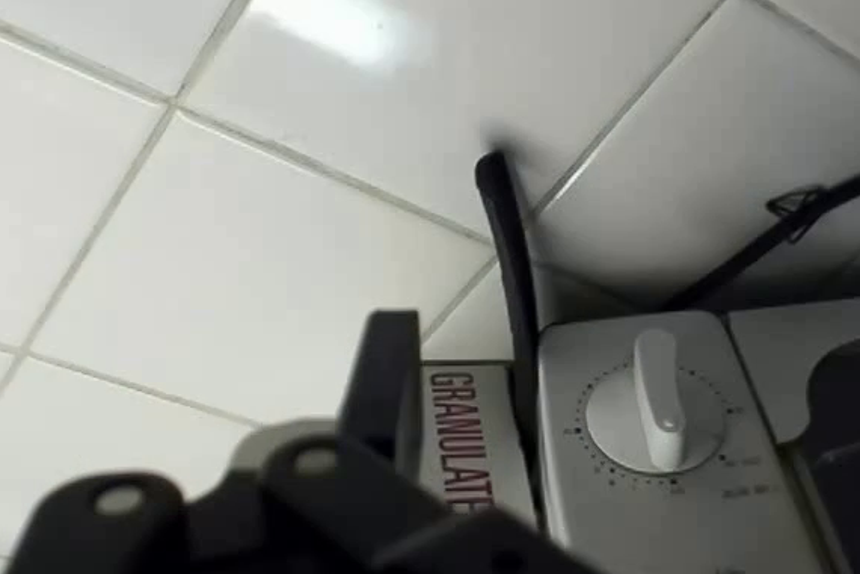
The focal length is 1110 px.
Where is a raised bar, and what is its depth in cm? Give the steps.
Position in the image: (657, 385)
Opposite edges: (651, 330), (668, 471)
Size in the image = √((668 − 651)² + (471 − 330)²) = 142 px
Physical size ≈ 4.0 cm
Distance from the camera = focal length × physical size ÷ size in the image = 1110 × 4.0 ÷ 142 = 31.3 cm
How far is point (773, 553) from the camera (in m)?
0.292
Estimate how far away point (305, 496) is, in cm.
11.0
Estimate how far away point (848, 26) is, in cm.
32.1
